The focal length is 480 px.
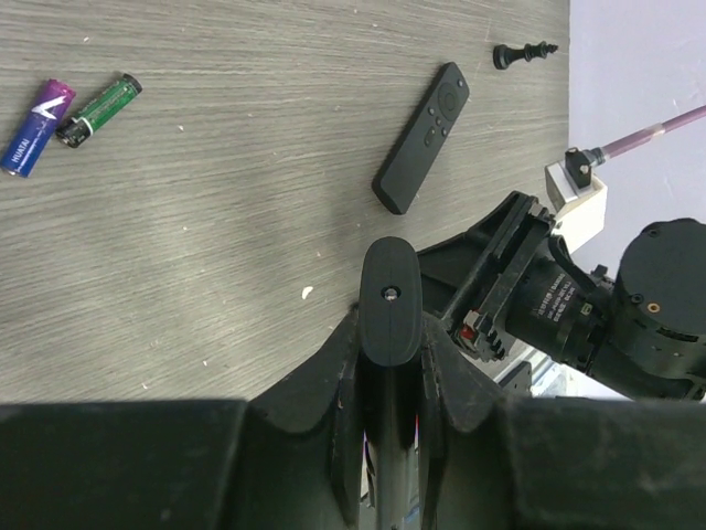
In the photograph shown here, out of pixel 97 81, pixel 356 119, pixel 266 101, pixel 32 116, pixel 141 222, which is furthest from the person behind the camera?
pixel 356 119

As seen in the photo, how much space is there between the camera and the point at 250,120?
0.290m

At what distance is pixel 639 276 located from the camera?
7.71 inches

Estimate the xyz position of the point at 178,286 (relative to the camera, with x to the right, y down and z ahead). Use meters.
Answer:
(-0.094, 0.012, 0.268)

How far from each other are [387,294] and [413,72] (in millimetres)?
330

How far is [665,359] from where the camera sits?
8.13 inches

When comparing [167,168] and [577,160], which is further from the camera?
[577,160]

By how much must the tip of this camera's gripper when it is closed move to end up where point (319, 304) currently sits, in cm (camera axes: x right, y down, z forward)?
(-3.4, 0.9, 19.5)

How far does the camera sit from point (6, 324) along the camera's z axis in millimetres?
216

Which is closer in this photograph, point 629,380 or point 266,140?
point 629,380

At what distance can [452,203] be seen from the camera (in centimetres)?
45.7

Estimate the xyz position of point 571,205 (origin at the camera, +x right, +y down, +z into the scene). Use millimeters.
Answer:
(148, -40, 309)

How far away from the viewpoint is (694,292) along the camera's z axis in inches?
7.30

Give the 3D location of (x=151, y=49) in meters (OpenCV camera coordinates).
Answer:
(-0.099, -0.107, 0.246)

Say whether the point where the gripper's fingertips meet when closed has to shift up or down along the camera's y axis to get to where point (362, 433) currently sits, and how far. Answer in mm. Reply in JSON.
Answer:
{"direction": "down", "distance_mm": 20}

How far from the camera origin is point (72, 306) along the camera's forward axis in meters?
0.233

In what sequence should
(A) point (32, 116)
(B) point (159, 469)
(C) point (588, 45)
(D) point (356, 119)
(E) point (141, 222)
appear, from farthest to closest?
(C) point (588, 45) → (D) point (356, 119) → (E) point (141, 222) → (A) point (32, 116) → (B) point (159, 469)

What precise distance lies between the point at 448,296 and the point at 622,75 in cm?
51.9

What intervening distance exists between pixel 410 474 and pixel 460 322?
0.172 m

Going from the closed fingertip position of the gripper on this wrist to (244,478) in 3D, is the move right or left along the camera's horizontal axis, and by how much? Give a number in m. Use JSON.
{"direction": "left", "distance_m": 0.019}

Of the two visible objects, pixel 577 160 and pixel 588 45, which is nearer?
pixel 577 160

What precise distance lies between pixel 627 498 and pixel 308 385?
0.066m

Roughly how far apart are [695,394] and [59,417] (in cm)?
28.6

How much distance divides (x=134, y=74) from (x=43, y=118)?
50 millimetres

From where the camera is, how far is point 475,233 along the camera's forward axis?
0.301 m

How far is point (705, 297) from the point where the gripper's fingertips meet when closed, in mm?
139

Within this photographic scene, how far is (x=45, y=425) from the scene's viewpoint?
35 mm
